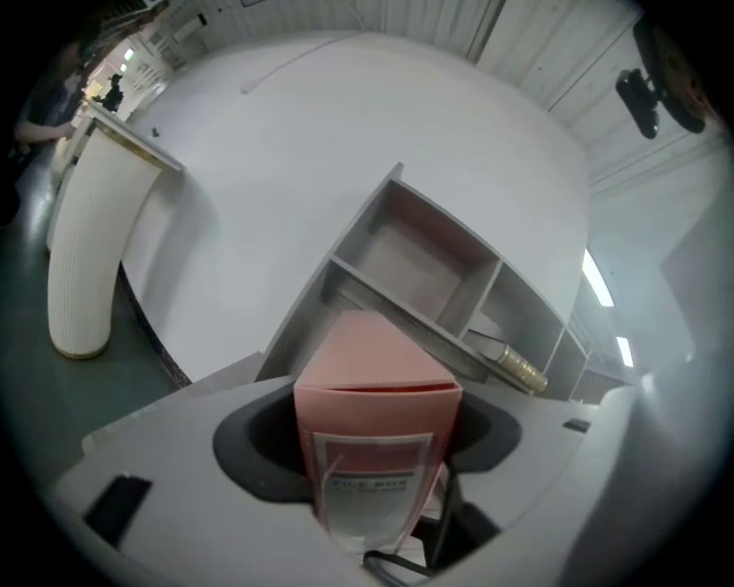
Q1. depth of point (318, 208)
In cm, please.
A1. 46.3 cm.

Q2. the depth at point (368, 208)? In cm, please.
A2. 32.9 cm.

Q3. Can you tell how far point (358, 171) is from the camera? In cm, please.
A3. 46.8 cm.

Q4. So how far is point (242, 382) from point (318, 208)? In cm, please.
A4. 48.2 cm.

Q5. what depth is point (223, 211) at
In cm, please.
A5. 45.9 cm.

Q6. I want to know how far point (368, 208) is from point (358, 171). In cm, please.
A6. 24.7 cm.

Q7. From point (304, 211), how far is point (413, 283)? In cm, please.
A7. 37.4 cm.

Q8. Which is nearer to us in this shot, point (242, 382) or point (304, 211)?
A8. Point (242, 382).

